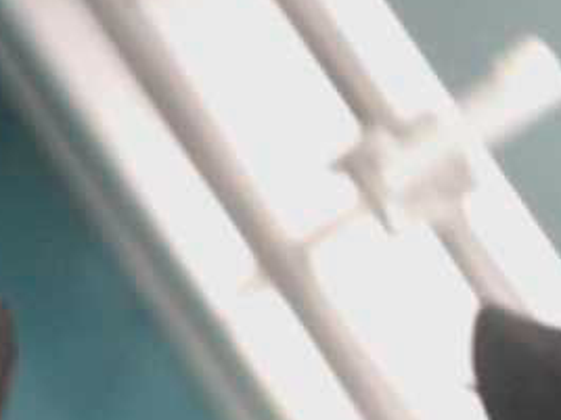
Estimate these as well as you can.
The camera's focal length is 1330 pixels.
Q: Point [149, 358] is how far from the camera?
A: ~22 cm
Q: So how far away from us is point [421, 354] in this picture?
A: ~22 cm
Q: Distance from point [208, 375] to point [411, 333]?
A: ~3 cm
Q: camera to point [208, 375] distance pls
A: ~22 cm
